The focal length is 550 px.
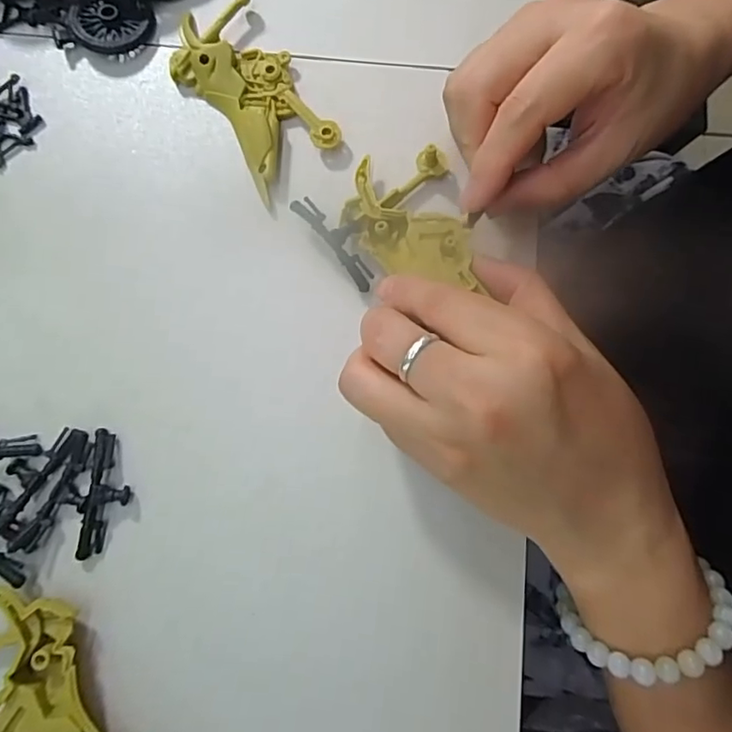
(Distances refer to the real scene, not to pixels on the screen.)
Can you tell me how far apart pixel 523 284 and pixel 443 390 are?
6.8 cm

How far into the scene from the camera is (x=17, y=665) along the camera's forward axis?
0.215m

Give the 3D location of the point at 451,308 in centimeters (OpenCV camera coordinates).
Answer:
(2.9, -2.1, 18.4)

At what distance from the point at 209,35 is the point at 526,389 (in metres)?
0.217

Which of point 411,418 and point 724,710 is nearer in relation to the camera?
point 411,418

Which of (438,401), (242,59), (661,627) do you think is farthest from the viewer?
(242,59)

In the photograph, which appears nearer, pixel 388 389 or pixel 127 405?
pixel 388 389

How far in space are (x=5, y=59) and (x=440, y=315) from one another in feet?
0.817

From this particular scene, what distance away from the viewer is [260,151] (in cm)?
23.7

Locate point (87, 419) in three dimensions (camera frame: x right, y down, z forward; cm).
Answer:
(-11.5, 2.0, 23.3)

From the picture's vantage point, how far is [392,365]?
0.591 ft

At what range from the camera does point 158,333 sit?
0.244m

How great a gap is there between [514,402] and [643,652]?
105 mm

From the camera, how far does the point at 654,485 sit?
190 millimetres

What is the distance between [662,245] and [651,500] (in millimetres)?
280

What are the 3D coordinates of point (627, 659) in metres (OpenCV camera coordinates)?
(0.089, 0.097, 0.202)

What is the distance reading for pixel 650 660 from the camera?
0.197 meters

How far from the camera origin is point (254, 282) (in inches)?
9.83

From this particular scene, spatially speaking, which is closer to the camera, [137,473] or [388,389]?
[388,389]

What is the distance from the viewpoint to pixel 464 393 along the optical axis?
0.166 m

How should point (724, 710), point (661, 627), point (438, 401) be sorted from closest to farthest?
point (438, 401), point (661, 627), point (724, 710)

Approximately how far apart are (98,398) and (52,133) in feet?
0.421

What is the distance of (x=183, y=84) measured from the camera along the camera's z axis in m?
0.245
